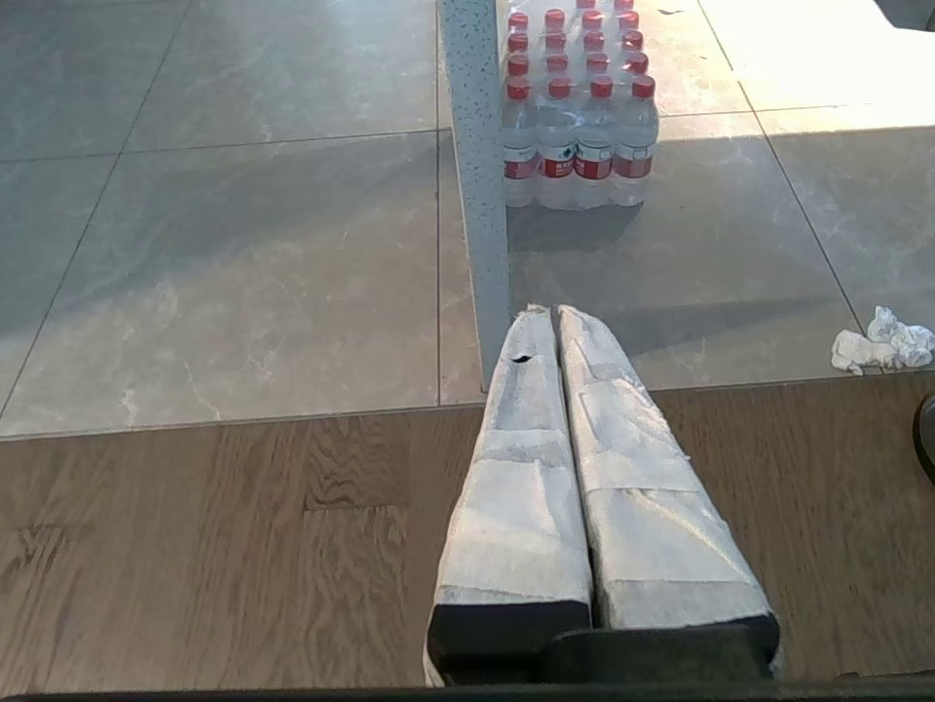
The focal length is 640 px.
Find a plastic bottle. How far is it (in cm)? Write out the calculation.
Pixel: (638, 113)
Endpoints: (625, 206), (645, 76)
Size in pixels = √((645 - 625)² + (206 - 76)²) = 132 px
True size ≈ 20.9 cm
Distance = focal length × true size / size in pixels = 640 × 20.9 / 132 = 101.3 cm
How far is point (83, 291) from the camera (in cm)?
102.4
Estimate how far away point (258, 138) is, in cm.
124.6
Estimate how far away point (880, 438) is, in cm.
82.7
